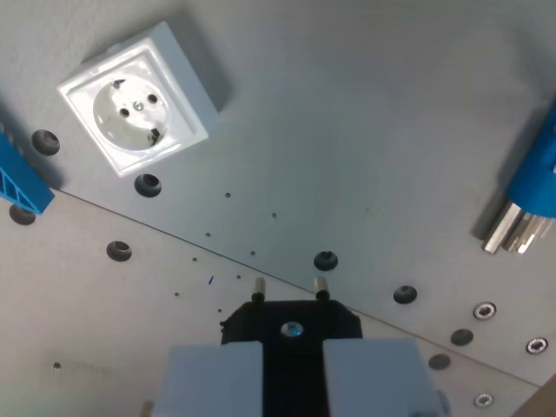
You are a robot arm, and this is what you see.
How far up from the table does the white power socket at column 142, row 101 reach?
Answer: The white power socket at column 142, row 101 stands 5.0 centimeters high.
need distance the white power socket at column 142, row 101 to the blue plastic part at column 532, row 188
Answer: The direct distance between the white power socket at column 142, row 101 and the blue plastic part at column 532, row 188 works out to 24.8 centimeters.
